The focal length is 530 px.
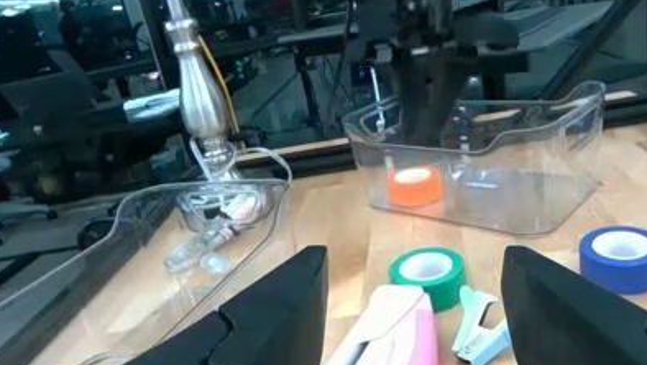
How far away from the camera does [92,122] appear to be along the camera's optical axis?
215.9 centimetres

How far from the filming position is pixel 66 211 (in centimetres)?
369.0

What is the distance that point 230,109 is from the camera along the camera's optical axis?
69.8cm

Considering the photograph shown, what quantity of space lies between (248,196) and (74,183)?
10.870 feet

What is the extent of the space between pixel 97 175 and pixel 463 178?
11.285 ft

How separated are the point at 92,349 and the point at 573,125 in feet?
1.527

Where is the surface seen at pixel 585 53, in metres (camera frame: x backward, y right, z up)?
(-0.674, 0.346, 0.170)

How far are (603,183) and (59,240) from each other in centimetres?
326.1

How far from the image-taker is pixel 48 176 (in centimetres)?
359.2

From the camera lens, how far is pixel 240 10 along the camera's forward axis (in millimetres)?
2691

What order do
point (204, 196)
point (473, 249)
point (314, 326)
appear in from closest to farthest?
point (314, 326)
point (473, 249)
point (204, 196)

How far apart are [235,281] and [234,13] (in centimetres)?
239.4

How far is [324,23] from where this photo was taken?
1560mm

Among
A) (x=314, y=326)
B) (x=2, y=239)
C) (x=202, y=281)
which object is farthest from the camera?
(x=2, y=239)

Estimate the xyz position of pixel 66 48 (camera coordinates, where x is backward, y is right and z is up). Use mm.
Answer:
(-3597, -1678, 880)

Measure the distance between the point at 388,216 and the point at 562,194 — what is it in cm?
19.1

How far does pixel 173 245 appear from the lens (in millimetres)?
646

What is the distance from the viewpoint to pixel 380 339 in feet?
1.116

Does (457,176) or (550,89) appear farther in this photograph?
(550,89)

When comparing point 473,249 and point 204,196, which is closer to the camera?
point 473,249

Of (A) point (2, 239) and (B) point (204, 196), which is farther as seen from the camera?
(A) point (2, 239)

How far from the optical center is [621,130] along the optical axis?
682 millimetres

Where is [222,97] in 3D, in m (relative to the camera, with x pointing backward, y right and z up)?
(-0.671, -0.124, 0.105)
